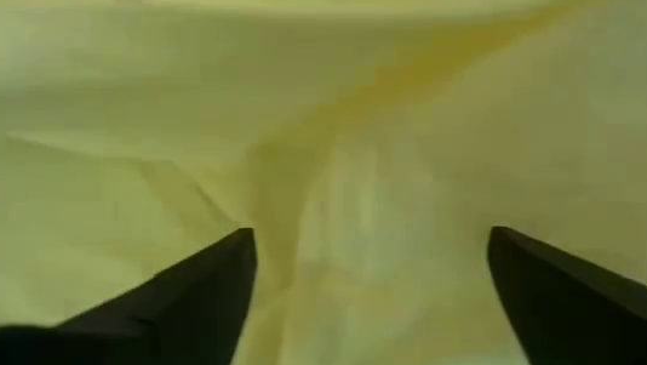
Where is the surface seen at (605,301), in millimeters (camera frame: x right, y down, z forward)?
(48, 20, 64)

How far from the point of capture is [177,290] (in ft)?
0.230

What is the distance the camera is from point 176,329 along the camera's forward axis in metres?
0.063

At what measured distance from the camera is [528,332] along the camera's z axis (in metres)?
0.086

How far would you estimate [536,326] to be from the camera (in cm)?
8.4

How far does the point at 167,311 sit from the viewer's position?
6.3 centimetres

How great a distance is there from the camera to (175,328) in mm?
63

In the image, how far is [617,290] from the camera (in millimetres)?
67

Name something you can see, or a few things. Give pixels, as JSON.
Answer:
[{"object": "sloping yellow cloth", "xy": [360, 150]}]

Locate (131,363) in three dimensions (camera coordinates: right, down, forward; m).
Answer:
(-0.025, 0.024, 0.052)

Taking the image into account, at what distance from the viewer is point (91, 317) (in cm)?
6.4
